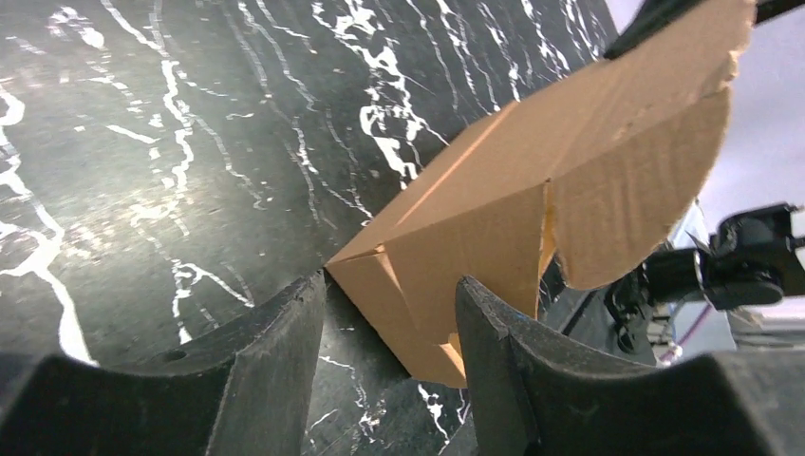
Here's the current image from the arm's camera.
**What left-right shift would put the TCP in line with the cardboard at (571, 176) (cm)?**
5.7 centimeters right, more or less.

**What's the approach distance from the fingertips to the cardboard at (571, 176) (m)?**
It's 0.011 meters.

